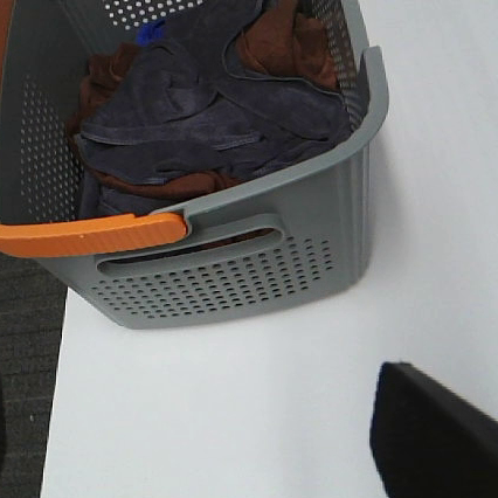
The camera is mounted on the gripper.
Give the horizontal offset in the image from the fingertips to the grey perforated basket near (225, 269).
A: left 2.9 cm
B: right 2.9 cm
B: right 2.9 cm

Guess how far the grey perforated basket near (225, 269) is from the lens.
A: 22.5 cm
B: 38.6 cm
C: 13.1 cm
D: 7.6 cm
B: 38.6 cm

